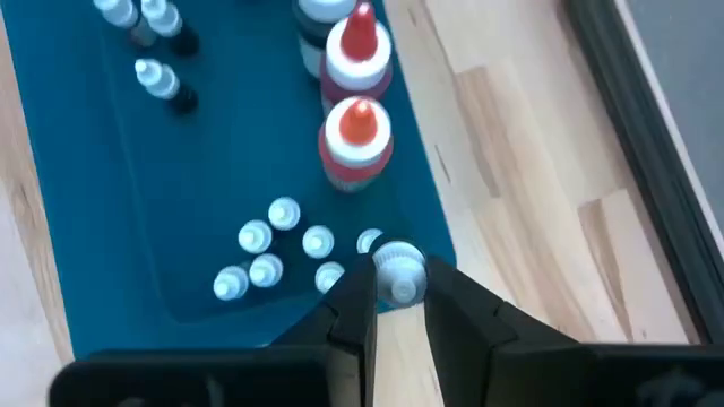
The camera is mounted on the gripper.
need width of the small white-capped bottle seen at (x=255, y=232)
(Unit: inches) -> 0.8 in.
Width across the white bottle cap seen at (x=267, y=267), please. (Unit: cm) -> 1.8 cm.
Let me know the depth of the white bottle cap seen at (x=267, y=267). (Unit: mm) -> 207 mm.
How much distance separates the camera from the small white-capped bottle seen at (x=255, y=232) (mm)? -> 208 mm.
